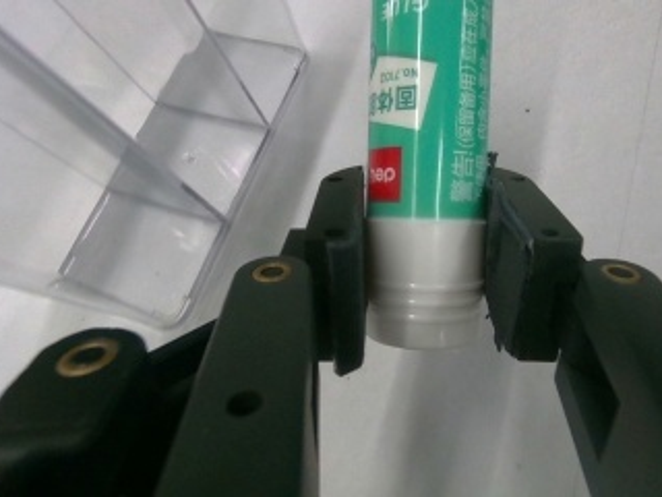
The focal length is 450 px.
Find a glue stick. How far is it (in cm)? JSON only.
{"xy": [431, 34], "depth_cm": 7.5}
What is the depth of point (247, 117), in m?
0.177
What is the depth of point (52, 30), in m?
0.218
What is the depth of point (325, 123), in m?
0.177
